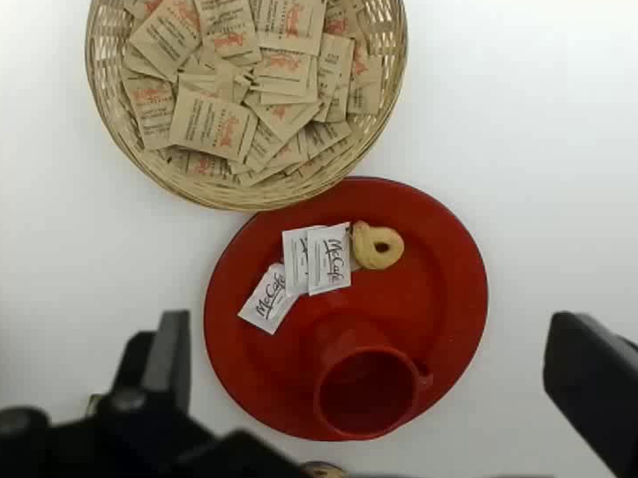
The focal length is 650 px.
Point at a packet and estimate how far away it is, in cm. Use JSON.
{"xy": [146, 90], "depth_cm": 50.5}
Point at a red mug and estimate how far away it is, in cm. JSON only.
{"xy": [370, 381], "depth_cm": 61.9}
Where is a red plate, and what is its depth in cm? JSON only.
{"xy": [421, 297], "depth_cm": 62.2}
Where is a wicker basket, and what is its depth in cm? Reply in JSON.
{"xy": [283, 189], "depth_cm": 52.9}
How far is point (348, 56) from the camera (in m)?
0.502
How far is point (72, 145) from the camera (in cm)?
54.8
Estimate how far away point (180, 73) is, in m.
0.506
